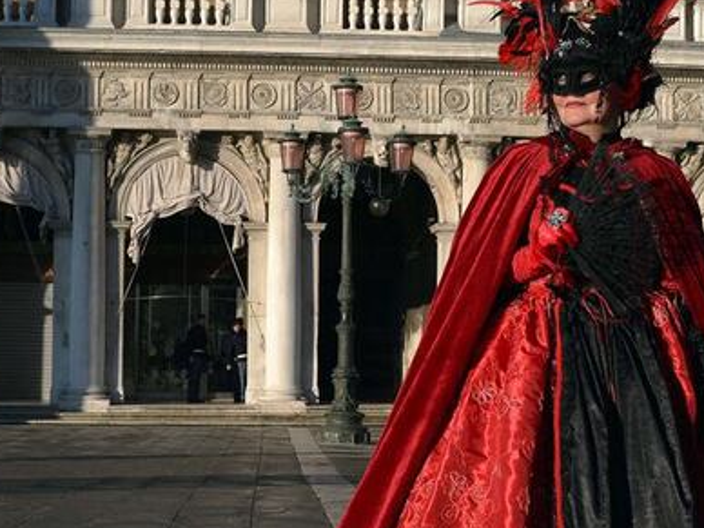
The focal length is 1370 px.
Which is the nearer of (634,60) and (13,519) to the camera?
(634,60)

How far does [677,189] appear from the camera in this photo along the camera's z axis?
338 cm

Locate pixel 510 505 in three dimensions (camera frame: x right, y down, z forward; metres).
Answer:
(0.35, 0.54, 3.05)

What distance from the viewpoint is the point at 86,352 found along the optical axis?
1911cm

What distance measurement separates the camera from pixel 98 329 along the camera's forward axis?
1917cm

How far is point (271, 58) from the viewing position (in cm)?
1933

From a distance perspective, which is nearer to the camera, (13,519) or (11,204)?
(13,519)

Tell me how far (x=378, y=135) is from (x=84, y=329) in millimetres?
4944

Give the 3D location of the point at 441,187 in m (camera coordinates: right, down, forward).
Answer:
(1.29, -1.09, 19.73)

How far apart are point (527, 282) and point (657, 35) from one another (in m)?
0.75

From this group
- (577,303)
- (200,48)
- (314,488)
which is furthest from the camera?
(200,48)

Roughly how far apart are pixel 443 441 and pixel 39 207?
16.8 metres

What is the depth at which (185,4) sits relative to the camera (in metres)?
19.6

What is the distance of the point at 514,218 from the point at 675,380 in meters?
0.56

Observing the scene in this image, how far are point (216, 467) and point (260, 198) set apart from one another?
8282mm

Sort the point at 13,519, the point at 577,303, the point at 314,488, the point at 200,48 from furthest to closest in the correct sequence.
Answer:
the point at 200,48 → the point at 314,488 → the point at 13,519 → the point at 577,303

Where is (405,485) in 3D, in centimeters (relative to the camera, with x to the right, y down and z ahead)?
(13, 53, 327)

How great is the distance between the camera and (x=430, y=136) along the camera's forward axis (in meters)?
19.7

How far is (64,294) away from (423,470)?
54.5ft

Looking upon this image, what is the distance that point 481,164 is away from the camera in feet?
64.5

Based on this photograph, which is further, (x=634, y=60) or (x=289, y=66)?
(x=289, y=66)

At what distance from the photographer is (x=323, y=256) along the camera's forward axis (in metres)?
22.3

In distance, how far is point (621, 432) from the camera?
3.02 metres
